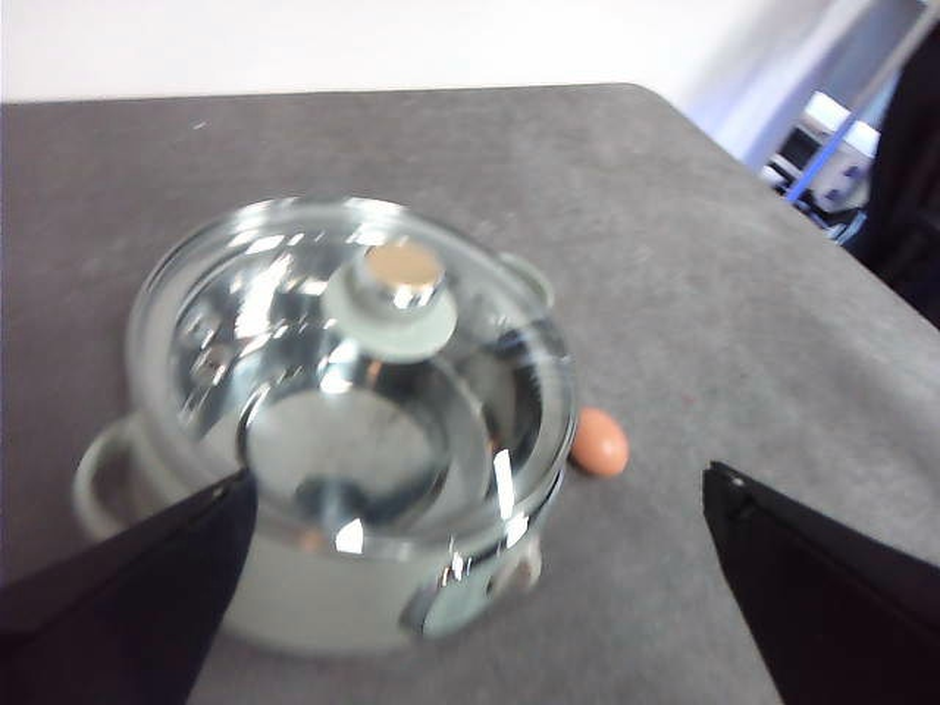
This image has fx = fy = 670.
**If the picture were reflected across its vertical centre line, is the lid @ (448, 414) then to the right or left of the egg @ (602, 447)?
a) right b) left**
a

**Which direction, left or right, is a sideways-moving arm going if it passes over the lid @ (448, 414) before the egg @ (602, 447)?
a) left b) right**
b

